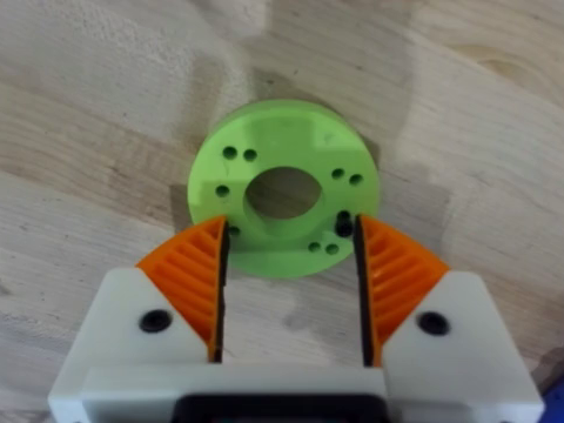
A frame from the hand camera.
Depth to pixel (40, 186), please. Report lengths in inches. ~8.3 in
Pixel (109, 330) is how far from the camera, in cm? ~14.5 cm
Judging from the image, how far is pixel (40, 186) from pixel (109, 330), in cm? ~10.5 cm
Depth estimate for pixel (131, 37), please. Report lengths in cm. ~17.8 cm
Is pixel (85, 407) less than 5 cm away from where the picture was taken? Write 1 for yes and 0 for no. 0
